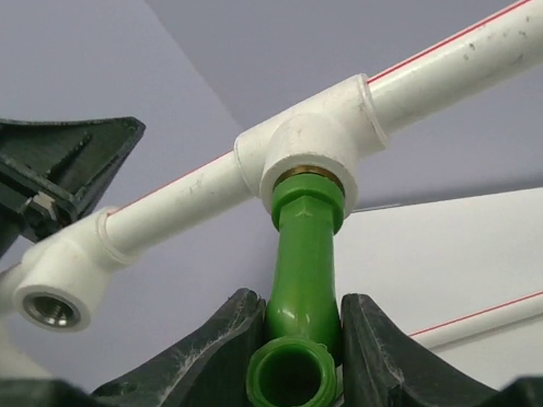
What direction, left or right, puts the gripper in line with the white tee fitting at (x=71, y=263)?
left
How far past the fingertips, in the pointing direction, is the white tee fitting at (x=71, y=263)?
0.063 meters
